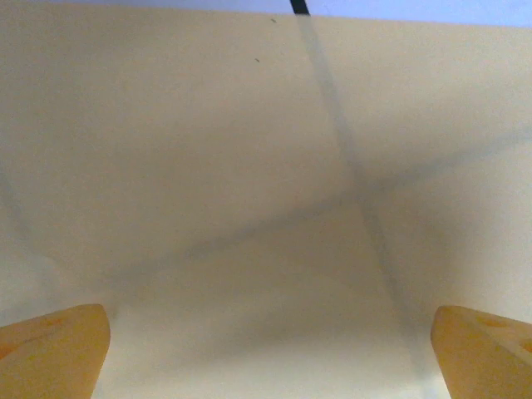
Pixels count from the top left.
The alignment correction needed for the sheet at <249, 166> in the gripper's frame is 1 centimeter left and 4 centimeters up.
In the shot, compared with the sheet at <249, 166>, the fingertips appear lower.
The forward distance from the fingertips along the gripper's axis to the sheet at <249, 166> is 2 centimeters.
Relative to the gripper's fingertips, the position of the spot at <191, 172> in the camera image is higher.
